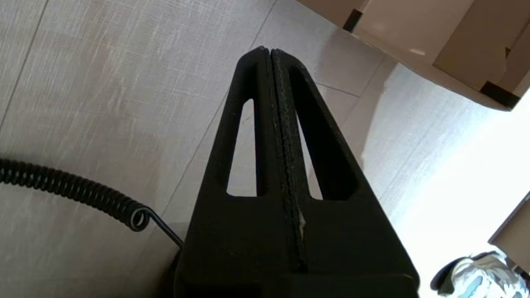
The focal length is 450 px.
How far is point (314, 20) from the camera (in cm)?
48.0
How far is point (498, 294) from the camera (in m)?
0.994
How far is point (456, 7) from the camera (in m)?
0.575
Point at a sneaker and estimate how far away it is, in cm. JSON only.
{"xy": [478, 279], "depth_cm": 99.3}
